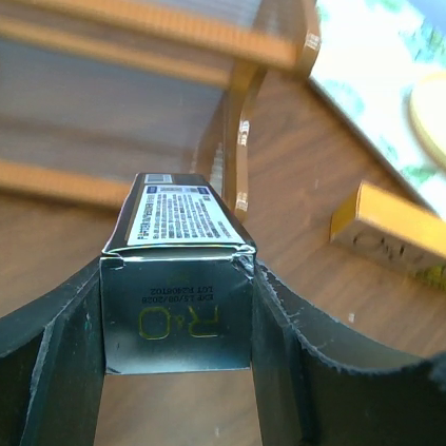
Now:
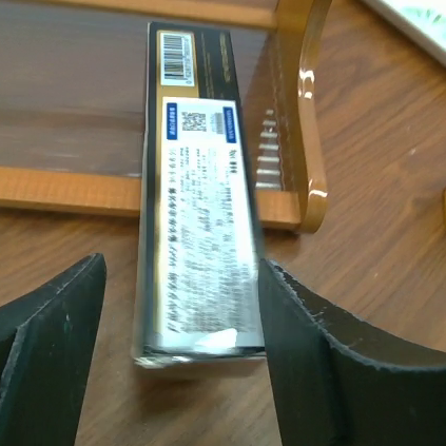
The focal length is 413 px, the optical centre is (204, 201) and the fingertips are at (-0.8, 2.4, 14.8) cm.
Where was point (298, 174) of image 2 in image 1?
[231, 189]
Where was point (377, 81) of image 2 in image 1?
[300, 131]
